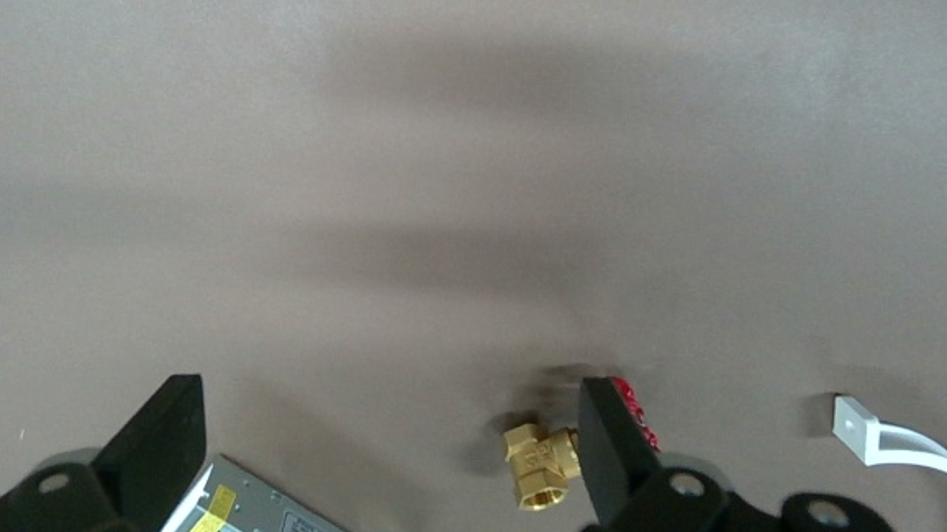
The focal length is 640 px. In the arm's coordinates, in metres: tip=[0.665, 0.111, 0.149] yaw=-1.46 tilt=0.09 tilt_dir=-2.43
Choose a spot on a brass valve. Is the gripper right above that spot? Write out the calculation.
Brass valve: pixel (544, 462)
Going straight down, the gripper lands at: (395, 248)
Gap right in the image ≈ 0.072 m
Gap up in the image ≈ -0.106 m
Image right, in the arm's axes = (cos(yaw), sin(yaw)) = (cos(-1.46), sin(-1.46)) = (0.111, -0.994)
Image up, in the arm's axes = (-sin(yaw), cos(yaw)) = (0.994, 0.111)
Move = gap right × image right + gap up × image up = 0.072 × (0.111, -0.994) + (-0.106) × (0.994, 0.111) = (-0.097, -0.083) m
New position = tip + move = (0.665, 0.111) + (-0.097, -0.083) = (0.568, 0.028) m
Distance to move = √((-0.097)² + (-0.083)²) = 0.128 m
Lined up (within 0.02 m)? 0.128 ≥ 0.02, so no
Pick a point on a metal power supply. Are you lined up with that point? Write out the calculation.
Metal power supply: pixel (271, 521)
Going straight down, the gripper lands at: (395, 248)
Gap right in the image ≈ -0.065 m
Gap up in the image ≈ -0.136 m
Image right, in the arm's axes = (cos(yaw), sin(yaw)) = (cos(-1.46), sin(-1.46)) = (0.111, -0.994)
Image up, in the arm's axes = (-sin(yaw), cos(yaw)) = (0.994, 0.111)
Move = gap right × image right + gap up × image up = -0.065 × (0.111, -0.994) + (-0.136) × (0.994, 0.111) = (-0.142, 0.050) m
New position = tip + move = (0.665, 0.111) + (-0.142, 0.050) = (0.523, 0.161) m
Distance to move = √((-0.142)² + 0.050²) = 0.151 m
Lined up (within 0.02 m)? 0.151 ≥ 0.02, so no
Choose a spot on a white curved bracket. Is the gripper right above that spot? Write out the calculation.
White curved bracket: pixel (887, 437)
Going straight down, the gripper lands at: (395, 248)
Gap right in the image ≈ 0.260 m
Gap up in the image ≈ -0.111 m
Image right, in the arm's axes = (cos(yaw), sin(yaw)) = (cos(-1.46), sin(-1.46)) = (0.111, -0.994)
Image up, in the arm's axes = (-sin(yaw), cos(yaw)) = (0.994, 0.111)
Move = gap right × image right + gap up × image up = 0.260 × (0.111, -0.994) + (-0.111) × (0.994, 0.111) = (-0.081, -0.271) m
New position = tip + move = (0.665, 0.111) + (-0.081, -0.271) = (0.584, -0.160) m
Distance to move = √((-0.081)² + (-0.271)²) = 0.283 m
Lined up (within 0.02 m)? 0.283 ≥ 0.02, so no
